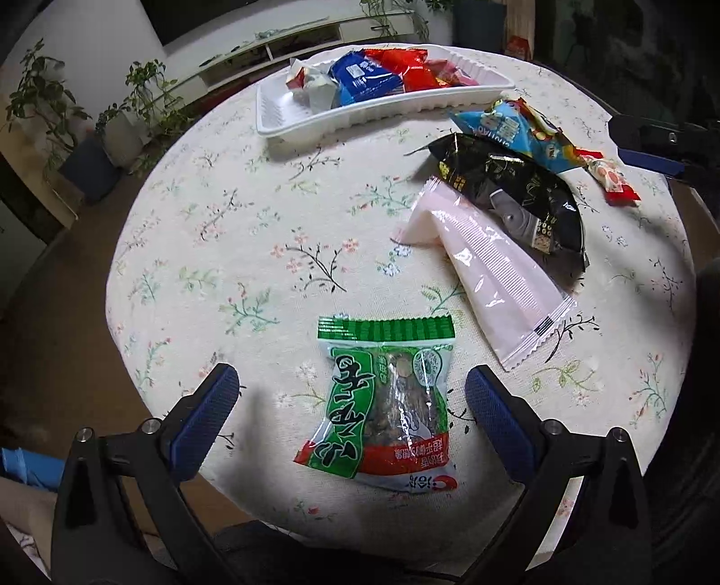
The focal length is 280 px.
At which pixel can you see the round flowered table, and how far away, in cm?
(252,252), 18.1 cm

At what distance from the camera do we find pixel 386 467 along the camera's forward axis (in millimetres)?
92

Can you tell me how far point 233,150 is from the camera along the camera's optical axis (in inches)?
10.42

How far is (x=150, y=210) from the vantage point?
0.816 feet

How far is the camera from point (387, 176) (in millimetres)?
192

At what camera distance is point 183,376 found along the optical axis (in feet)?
0.47

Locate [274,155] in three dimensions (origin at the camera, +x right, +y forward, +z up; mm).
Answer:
(-74, 238, 128)

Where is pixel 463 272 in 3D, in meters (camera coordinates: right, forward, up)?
(0.055, 0.128, 0.008)

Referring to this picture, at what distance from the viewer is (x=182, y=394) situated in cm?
13.9

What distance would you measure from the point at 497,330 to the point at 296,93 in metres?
0.35

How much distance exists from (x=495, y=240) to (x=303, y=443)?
0.14 m

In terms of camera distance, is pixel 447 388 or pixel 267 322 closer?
pixel 447 388

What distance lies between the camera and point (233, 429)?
124mm

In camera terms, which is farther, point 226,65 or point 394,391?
point 226,65

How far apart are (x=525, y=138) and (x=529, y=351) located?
123 mm

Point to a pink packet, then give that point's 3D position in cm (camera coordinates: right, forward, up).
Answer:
(490, 278), at (6.7, 12.2, 0.5)

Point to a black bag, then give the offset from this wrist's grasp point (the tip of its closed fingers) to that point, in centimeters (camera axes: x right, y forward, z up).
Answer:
(517, 193), offset (9.0, -0.5, 8.7)

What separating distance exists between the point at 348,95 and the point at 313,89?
33 millimetres

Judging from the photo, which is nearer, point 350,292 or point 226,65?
point 350,292

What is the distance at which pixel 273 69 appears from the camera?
150.6cm
